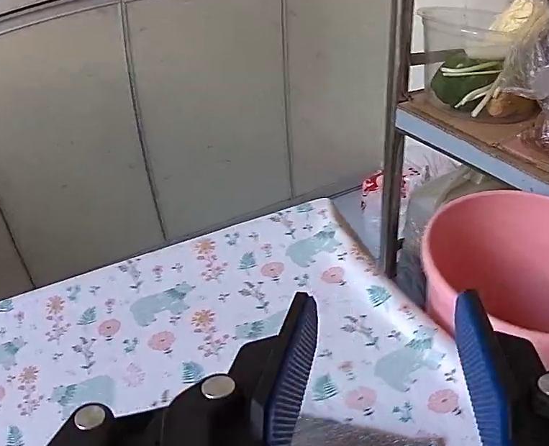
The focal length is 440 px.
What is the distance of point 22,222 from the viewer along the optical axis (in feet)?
3.197

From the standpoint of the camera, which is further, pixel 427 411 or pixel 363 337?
pixel 363 337

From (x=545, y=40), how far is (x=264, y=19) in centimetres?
71.5

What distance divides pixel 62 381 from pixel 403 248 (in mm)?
685

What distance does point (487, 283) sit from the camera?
1.627ft

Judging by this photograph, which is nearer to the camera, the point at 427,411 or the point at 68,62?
the point at 427,411

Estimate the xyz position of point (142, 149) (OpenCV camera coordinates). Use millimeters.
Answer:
(-328, -170, 1047)

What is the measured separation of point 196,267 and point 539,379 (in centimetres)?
40.1

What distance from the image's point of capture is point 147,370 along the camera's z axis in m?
0.353

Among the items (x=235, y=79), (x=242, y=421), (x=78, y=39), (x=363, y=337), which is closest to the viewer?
(x=242, y=421)

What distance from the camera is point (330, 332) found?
37.2cm

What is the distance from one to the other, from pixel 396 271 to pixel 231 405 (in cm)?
87.4

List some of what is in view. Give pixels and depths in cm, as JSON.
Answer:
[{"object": "metal shelf rack", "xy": [400, 28], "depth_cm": 65.0}, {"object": "pink bucket", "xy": [537, 272], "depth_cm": 46.8}, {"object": "floral tablecloth", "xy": [119, 337], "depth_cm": 38.4}]

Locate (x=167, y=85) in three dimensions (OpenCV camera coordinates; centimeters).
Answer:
(-26.5, -31.2, 99.7)

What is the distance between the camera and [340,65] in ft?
3.857

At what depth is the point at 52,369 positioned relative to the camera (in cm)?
35.4

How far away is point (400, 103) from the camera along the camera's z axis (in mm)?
712

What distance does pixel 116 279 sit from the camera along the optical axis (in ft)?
1.435
